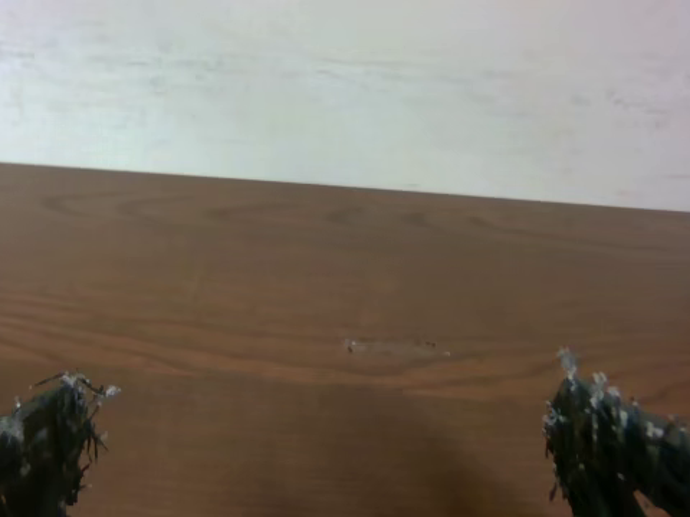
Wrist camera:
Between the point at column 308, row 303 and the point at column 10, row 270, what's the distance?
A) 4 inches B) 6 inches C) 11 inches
C) 11 inches
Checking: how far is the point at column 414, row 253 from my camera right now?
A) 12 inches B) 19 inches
B) 19 inches
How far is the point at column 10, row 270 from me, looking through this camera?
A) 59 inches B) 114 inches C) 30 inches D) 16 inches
D) 16 inches
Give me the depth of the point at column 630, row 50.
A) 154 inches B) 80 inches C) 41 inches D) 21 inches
D) 21 inches
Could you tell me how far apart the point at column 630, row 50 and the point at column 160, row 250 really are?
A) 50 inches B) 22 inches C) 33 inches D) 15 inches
B) 22 inches
